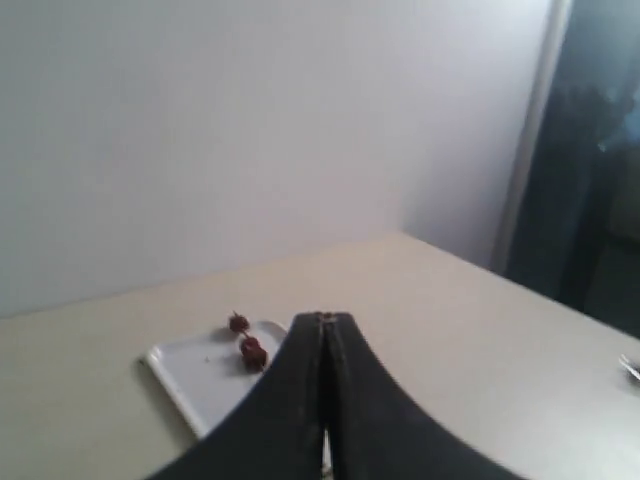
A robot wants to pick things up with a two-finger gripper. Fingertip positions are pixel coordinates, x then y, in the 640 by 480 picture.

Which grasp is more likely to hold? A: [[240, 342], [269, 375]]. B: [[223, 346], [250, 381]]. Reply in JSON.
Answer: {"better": "A", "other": "slips"}

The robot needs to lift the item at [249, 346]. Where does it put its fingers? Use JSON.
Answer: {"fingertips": [[234, 372], [270, 348]]}

